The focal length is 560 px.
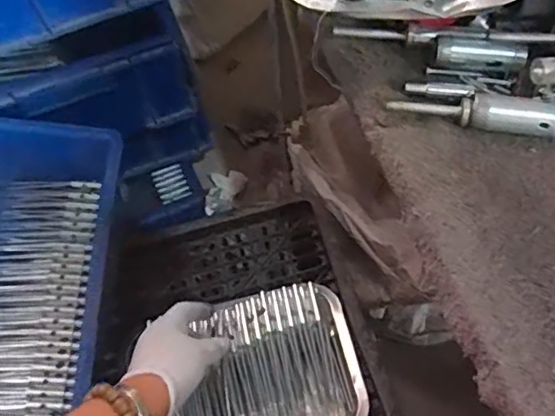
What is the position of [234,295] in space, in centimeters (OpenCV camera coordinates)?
(-5.2, 10.9, 70.2)

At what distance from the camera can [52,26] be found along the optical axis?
2.218 feet

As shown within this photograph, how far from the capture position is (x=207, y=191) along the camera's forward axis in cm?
104.2

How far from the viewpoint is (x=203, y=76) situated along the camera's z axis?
1.24m

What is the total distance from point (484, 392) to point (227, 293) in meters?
0.43

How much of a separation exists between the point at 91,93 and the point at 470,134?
0.48 meters

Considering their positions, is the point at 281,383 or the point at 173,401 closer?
the point at 173,401

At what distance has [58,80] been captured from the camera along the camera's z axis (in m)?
0.68

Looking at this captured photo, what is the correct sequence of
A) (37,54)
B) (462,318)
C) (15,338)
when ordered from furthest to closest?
(37,54) → (15,338) → (462,318)

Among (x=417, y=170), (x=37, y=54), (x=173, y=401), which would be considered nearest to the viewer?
(x=417, y=170)

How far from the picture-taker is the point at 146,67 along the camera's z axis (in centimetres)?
70.7

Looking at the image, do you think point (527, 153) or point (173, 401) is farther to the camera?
point (173, 401)

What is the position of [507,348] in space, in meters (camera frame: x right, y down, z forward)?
(0.133, 0.081, 0.310)

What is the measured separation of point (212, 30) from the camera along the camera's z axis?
118.5 cm

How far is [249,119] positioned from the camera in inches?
48.04

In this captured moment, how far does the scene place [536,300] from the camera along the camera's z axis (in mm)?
326

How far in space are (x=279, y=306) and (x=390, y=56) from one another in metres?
0.31

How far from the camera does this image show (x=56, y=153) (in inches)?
27.07

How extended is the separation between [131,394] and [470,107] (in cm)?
34.4

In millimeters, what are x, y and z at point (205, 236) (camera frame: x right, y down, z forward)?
(-92, 39, 746)

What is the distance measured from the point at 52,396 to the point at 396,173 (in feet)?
1.41

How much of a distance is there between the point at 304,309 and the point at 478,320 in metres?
0.32

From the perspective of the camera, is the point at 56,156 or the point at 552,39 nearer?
the point at 552,39
